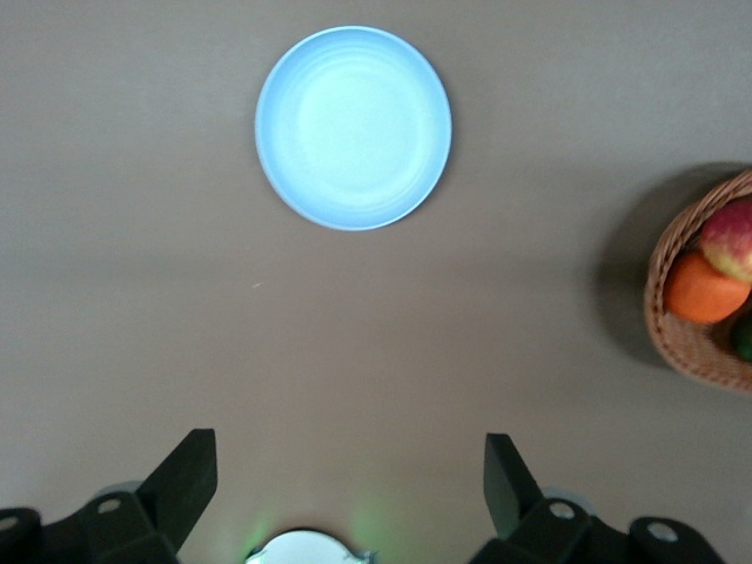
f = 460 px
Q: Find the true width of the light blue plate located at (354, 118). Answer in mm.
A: around 199 mm
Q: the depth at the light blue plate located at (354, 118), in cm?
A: around 47.4 cm
